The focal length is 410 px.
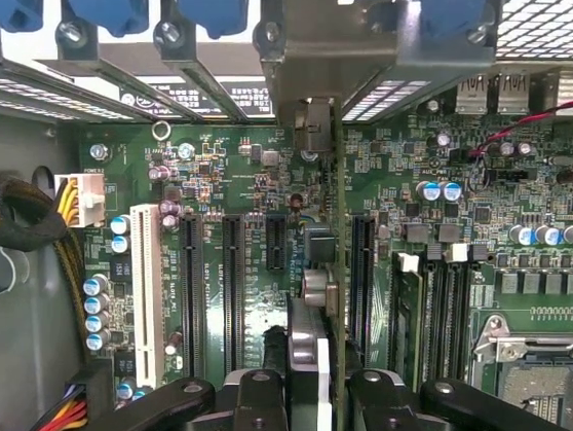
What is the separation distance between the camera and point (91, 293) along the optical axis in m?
0.19

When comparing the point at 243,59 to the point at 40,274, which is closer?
the point at 243,59

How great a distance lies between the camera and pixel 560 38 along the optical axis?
0.13 metres

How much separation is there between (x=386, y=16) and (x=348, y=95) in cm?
4.4

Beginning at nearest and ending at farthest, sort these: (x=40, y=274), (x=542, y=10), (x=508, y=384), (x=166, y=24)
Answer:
(x=166, y=24) < (x=542, y=10) < (x=40, y=274) < (x=508, y=384)

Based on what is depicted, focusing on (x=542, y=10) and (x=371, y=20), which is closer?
(x=371, y=20)

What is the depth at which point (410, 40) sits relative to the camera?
0.261ft

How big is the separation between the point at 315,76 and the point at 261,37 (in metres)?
0.02

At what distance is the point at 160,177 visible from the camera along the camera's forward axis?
0.596 feet

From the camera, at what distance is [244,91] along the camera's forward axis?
0.408ft

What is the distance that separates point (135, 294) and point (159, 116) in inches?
3.19

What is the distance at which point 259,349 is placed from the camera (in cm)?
20.0

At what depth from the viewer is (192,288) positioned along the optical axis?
19.6cm

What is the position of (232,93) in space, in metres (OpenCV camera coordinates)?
(-0.017, -0.038, 0.126)

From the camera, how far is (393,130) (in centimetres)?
18.9

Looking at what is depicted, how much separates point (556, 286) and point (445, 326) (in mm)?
54

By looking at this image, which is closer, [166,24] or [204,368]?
[166,24]

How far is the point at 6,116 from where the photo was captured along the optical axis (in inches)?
5.95

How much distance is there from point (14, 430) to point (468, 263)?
0.662 feet

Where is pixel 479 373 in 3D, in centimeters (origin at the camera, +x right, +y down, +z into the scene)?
(9.6, 7.8, 20.0)

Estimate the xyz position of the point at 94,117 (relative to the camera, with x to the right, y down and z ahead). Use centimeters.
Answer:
(-8.1, -4.1, 17.0)

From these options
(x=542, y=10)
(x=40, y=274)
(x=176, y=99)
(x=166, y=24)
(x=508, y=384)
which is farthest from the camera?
(x=508, y=384)

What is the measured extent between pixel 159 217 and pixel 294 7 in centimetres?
13.5
